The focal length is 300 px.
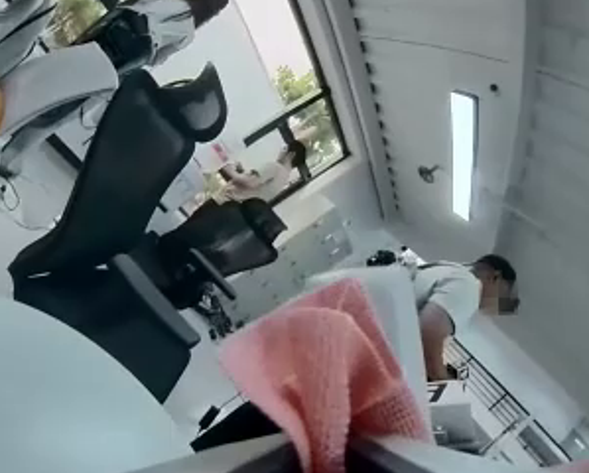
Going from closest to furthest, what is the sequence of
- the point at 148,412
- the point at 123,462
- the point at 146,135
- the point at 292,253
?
the point at 123,462, the point at 148,412, the point at 146,135, the point at 292,253

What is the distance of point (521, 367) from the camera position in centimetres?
292.0

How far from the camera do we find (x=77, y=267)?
2.586 feet

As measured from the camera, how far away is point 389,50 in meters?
2.692

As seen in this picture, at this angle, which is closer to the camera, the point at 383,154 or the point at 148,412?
the point at 148,412

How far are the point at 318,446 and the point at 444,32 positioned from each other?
279.1 centimetres

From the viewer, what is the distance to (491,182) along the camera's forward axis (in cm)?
236.5

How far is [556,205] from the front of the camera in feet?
6.083

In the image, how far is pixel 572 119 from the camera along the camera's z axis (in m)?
1.413

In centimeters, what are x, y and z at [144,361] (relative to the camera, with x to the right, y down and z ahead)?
(-47.1, 36.9, 82.3)

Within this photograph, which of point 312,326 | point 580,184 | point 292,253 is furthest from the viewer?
point 292,253

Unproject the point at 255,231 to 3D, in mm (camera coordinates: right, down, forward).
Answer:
(-239, -32, 1820)

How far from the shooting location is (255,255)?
175.8cm

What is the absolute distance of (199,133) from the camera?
991 millimetres

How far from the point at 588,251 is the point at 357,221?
3.115 m

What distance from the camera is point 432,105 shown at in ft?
8.626

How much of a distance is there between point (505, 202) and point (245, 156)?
2.780m

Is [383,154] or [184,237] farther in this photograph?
[383,154]

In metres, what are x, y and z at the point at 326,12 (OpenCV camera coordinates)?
(0.270, -2.352, 2.807)

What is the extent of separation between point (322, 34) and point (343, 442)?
3657mm

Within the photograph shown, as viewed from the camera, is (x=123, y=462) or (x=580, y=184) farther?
(x=580, y=184)

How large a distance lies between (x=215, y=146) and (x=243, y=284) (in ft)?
5.344

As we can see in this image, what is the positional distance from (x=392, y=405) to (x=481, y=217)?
325.4cm
